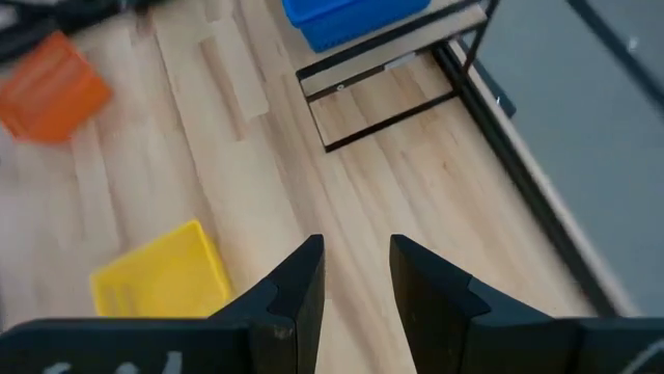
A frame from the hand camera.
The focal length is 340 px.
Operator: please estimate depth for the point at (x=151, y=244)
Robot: about 0.415 m
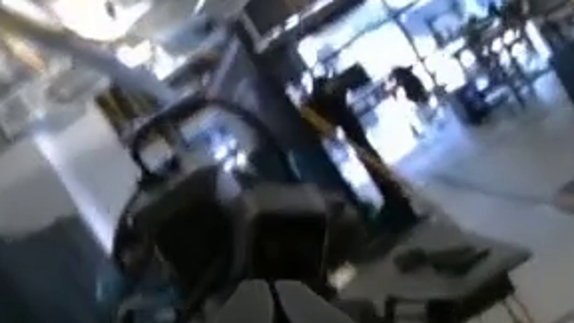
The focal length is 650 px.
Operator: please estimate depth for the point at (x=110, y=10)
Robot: about 4.663 m
